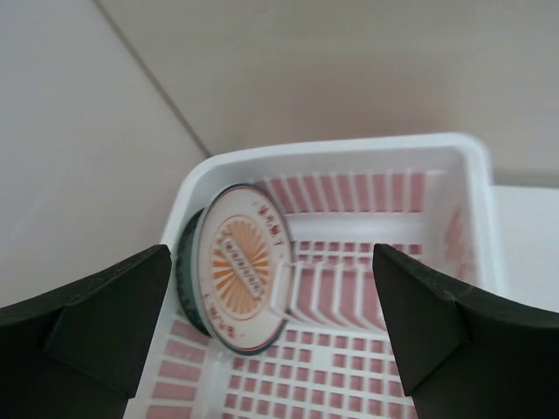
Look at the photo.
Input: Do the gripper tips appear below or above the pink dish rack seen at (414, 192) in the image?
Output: Below.
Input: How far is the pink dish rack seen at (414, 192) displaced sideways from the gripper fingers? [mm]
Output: Right by 154 millimeters.
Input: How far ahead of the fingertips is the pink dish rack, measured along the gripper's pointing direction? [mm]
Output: 175 millimeters.
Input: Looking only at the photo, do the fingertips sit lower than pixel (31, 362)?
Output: No.
